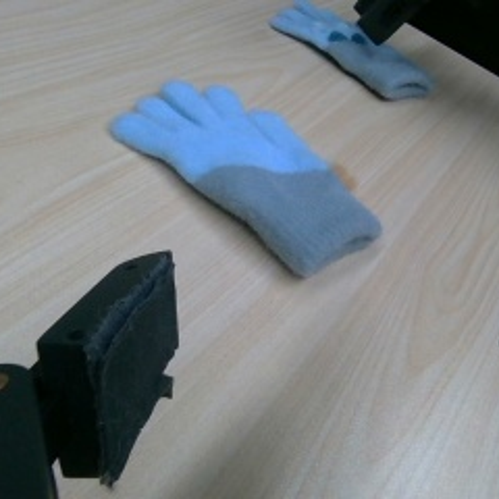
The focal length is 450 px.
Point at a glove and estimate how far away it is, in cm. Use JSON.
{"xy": [235, 150], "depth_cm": 21.8}
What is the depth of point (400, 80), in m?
0.319
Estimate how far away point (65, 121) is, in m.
0.211
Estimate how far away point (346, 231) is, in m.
0.196
